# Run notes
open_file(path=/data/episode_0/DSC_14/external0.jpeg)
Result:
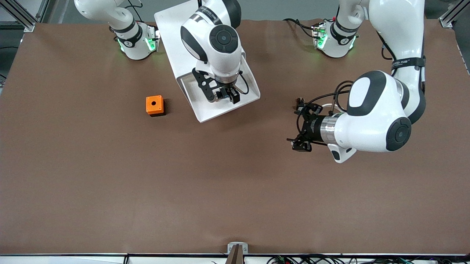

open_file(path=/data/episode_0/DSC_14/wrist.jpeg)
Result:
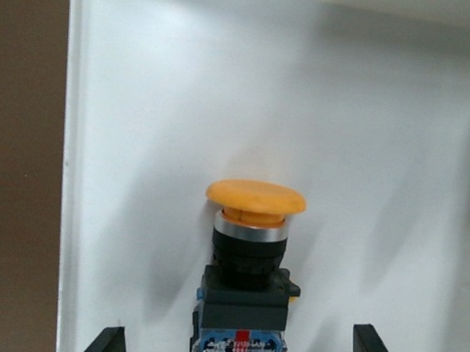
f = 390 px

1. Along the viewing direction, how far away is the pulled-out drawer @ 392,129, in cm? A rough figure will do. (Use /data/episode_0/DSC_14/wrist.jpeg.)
18 centimeters.
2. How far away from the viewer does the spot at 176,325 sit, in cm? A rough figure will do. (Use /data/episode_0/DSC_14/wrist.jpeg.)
18 centimeters.
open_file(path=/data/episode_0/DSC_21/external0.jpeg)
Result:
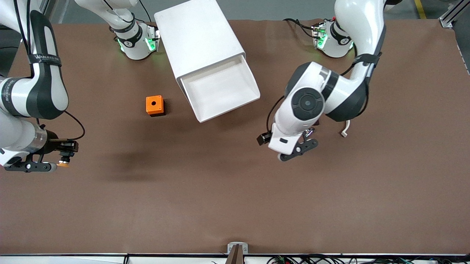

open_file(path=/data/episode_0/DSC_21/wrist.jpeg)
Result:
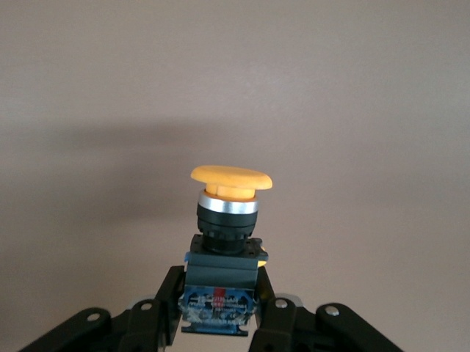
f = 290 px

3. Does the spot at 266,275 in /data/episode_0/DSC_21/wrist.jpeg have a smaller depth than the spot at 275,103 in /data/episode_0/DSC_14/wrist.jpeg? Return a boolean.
True
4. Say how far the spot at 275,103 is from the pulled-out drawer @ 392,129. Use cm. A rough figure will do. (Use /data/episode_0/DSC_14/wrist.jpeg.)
6 centimeters.
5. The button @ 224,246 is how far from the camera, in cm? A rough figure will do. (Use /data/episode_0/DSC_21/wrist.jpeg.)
13 centimeters.
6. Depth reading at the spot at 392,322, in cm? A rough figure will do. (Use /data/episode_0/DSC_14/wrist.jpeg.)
19 centimeters.
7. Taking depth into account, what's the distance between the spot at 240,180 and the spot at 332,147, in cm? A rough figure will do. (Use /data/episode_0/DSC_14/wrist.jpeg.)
5 centimeters.
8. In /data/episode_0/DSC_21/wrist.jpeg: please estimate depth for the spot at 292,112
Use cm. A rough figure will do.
36 centimeters.
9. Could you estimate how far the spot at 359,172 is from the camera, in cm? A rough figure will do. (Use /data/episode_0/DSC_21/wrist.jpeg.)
38 centimeters.
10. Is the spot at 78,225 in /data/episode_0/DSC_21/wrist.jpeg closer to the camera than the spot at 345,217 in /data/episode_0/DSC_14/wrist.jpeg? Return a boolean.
False
